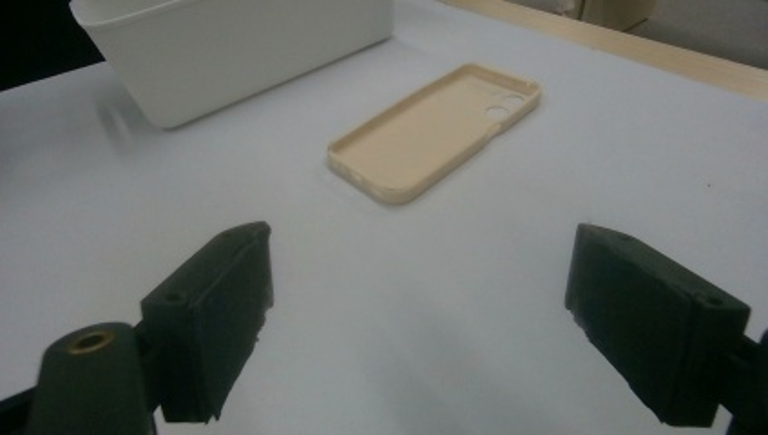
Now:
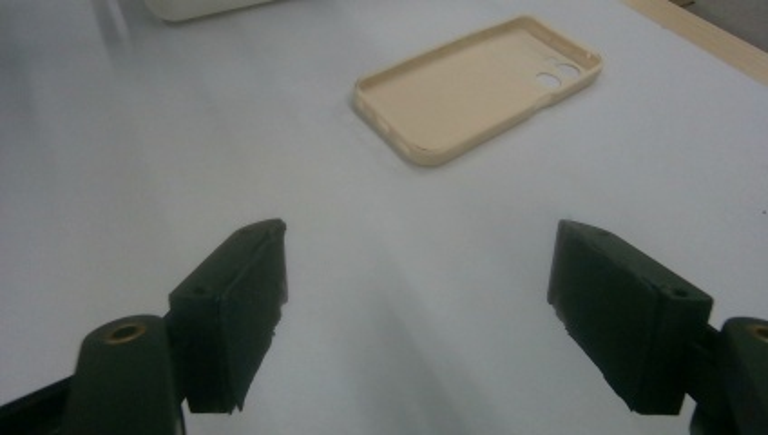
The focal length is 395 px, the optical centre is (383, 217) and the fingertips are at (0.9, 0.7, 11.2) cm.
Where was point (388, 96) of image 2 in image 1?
[358, 153]
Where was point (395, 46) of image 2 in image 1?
[361, 112]
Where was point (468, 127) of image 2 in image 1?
[431, 164]
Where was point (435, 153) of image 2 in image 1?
[404, 190]
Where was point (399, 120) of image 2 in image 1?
[368, 170]
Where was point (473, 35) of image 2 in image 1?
[425, 88]
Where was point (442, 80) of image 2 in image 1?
[404, 130]
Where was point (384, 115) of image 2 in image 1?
[355, 168]
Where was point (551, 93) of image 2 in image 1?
[499, 121]
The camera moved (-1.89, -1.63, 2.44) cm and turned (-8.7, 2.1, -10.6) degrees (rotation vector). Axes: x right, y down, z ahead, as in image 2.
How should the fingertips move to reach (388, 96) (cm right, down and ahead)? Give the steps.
Match in image 1: (358, 153)
Lens distortion: small
Corrected for the turn = (358, 153) rotated by (8.7, -2.1, 10.6) degrees = (361, 84)
Disparity in x = 361 - 388 = -27 px
Pixels from centre = 361 - 383 = -22 px
Depth = (focal length * move right - pixels from centre * move ahead) / disparity = (395 * (-1.89) - (-22) * 2.44) / (-27) = (-746.55 - (-53.68)) / (-27) = -692.87 / (-27) = 25.7 cm
Right of the camera = (x - centre x) * depth / focal length = (388 - 383) * 25.7 / 395 = 0.3 cm
Down from the camera = (y - centre y) * depth / focal length = (96 - 217) * 25.7 / 395 = -7.9 cm
From the fingertips = (right, down, depth) - fingertips = (0.3, -7.9, 25.7) - (0.9, 0.7, 11.2) = (-0.6, -8.6, 14.5) cm
Between the fingers? no
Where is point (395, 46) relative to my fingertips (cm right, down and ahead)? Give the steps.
Match in image 1: (361, 112)
Lens distortion: small
Corrected for the turn = (361, 112) rotated by (8.7, -2.1, 10.6) degrees = (371, 41)
Disparity in x = 371 - 395 = -24 px
Pixels from centre = 371 - 383 = -12 px
Depth = (focal length * move right - pixels from centre * move ahead) / disparity = (395 * (-1.89) - (-12) * 2.44) / (-24) = (-746.55 - (-29.28)) / (-24) = -717.27 / (-24) = 29.9 cm
Right of the camera = (x - centre x) * depth / focal length = (395 - 383) * 29.9 / 395 = 0.9 cm
Down from the camera = (y - centre y) * depth / focal length = (46 - 217) * 29.9 / 395 = -12.9 cm
From the fingertips = (right, down, depth) - fingertips = (0.9, -12.9, 29.9) - (0.9, 0.7, 11.2) = (0.0, -13.6, 18.7) cm
Between the fingers? no
